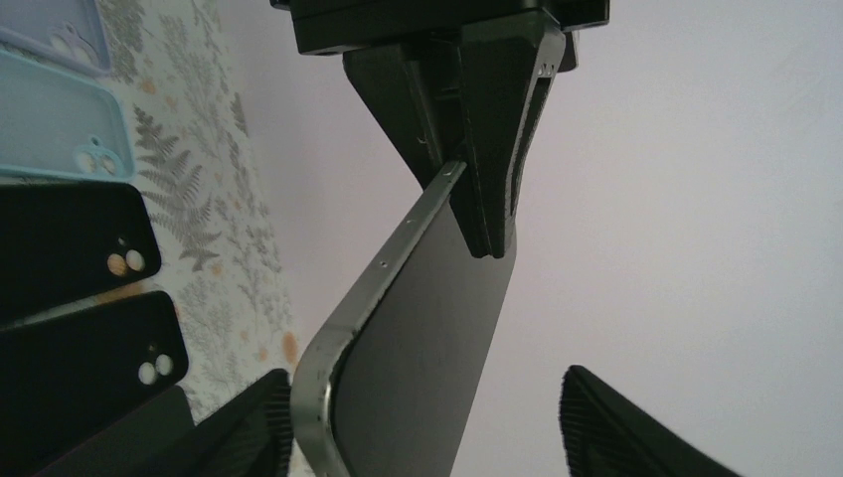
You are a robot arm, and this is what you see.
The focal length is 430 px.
Judging by the image, which way, down or up, should the light blue case @ <63, 124> go to reach the phone @ <78, 238>?
down
In the photo, does the light blue case @ <63, 124> need to be moved right or left to come in line with the stationary gripper?
right
gripper right or left of the phone @ <78, 238>?
right
